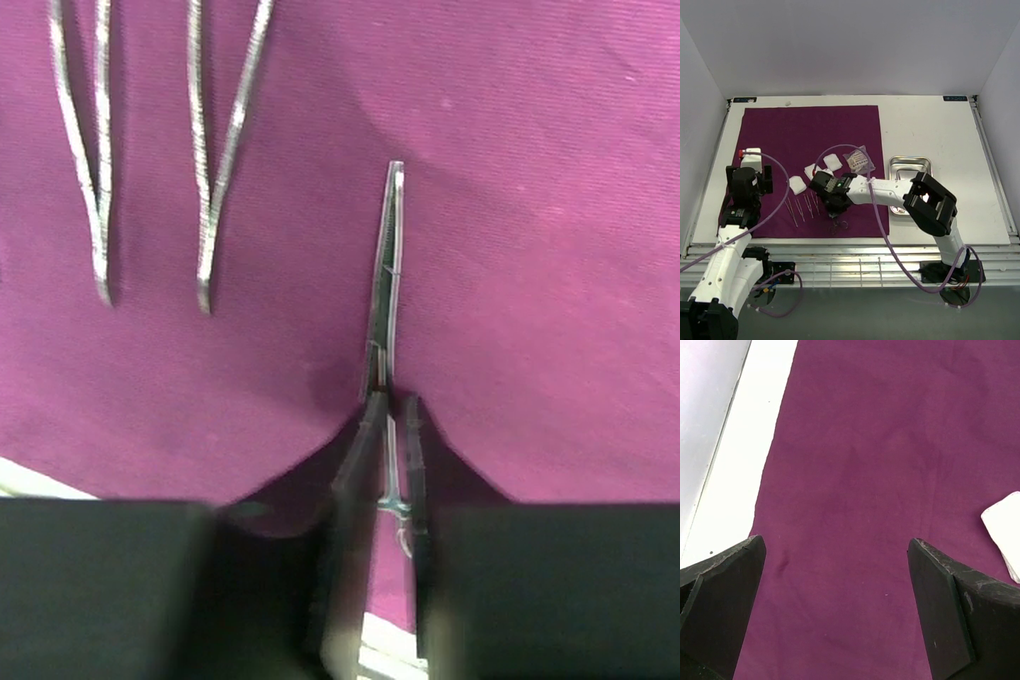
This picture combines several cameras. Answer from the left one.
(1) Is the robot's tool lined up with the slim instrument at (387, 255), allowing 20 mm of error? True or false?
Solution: False.
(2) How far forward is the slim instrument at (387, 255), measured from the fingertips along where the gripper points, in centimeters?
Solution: 1.5 cm.
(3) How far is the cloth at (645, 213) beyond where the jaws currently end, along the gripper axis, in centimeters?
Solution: 1.5 cm.
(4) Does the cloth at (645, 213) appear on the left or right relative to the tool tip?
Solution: Right.
